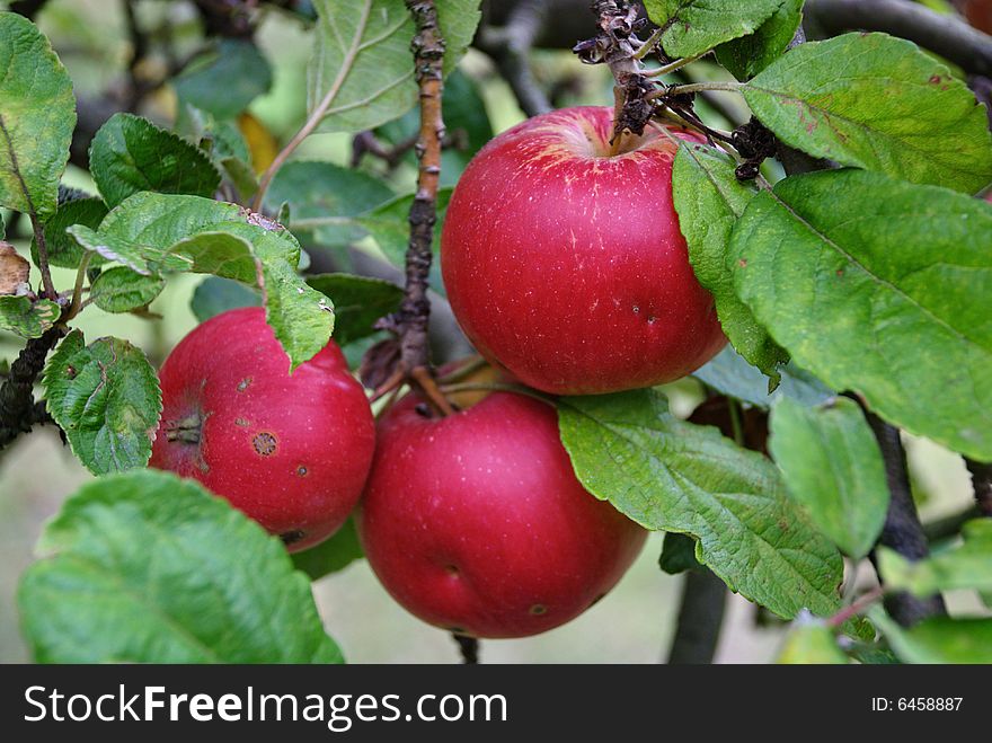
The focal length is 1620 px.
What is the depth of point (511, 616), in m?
0.458
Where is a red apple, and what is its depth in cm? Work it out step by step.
Pixel: (488, 519)
Edges: (375, 453), (608, 589)
Apparent size = √((608 - 375)² + (589 - 453)²) = 270 px
Physical size ≈ 7.5 cm
Depth = focal length · physical size / apparent size = 1620 · 7.5 / 270 = 45.0 cm
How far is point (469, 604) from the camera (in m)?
0.459
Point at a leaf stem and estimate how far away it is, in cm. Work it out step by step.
Pixel: (43, 257)
Edges: (33, 211), (52, 300)
Apparent size = √((52 - 33)² + (300 - 211)²) = 91 px
Physical size ≈ 2.3 cm
Depth = focal length · physical size / apparent size = 1620 · 2.3 / 91 = 40.9 cm
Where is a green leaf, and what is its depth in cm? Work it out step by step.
Pixel: (165, 583)
Edges: (32, 565), (316, 608)
Apparent size = √((316 - 32)² + (608 - 565)²) = 287 px
Physical size ≈ 5.8 cm
Depth = focal length · physical size / apparent size = 1620 · 5.8 / 287 = 32.7 cm
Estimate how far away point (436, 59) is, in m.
0.470
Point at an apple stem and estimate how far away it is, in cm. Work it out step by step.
Pixel: (496, 389)
Edges: (442, 385), (554, 399)
Apparent size = √((554 - 442)² + (399 - 385)²) = 113 px
Physical size ≈ 3.2 cm
Depth = focal length · physical size / apparent size = 1620 · 3.2 / 113 = 45.9 cm
